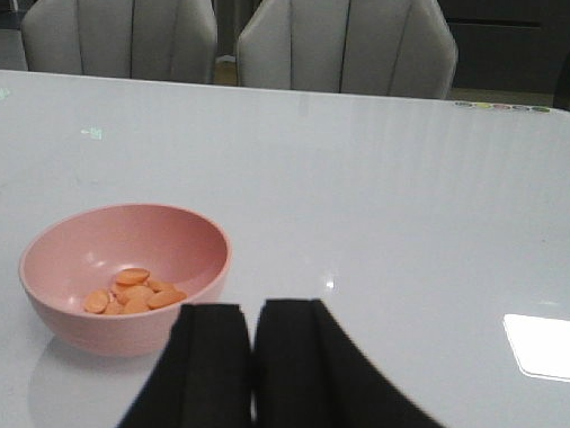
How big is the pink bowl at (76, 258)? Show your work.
Real size ≈ 12.3 cm
Opposite edges: (20, 279), (224, 279)
Size in pixels = 224 - 20 = 204 px
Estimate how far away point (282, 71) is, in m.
1.222
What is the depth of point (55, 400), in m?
0.325
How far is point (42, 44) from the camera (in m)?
1.256
